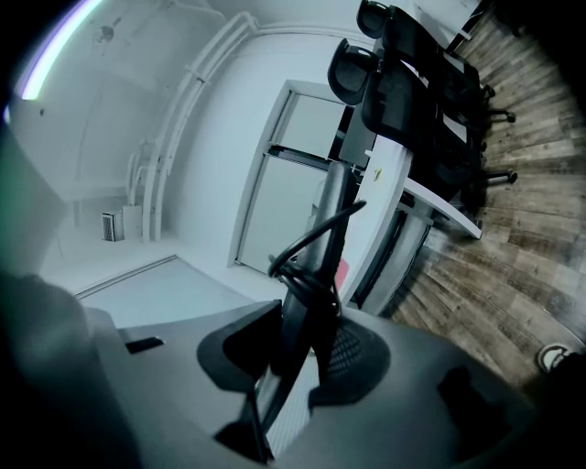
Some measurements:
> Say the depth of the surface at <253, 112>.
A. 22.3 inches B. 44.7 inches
B
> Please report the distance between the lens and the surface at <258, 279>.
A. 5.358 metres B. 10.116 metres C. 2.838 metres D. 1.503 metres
D
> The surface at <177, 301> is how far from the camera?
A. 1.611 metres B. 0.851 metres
B
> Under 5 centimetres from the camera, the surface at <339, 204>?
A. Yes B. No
B
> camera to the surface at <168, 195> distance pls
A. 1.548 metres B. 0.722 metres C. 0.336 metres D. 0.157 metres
A
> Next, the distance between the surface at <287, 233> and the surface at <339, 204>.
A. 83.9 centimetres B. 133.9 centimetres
B
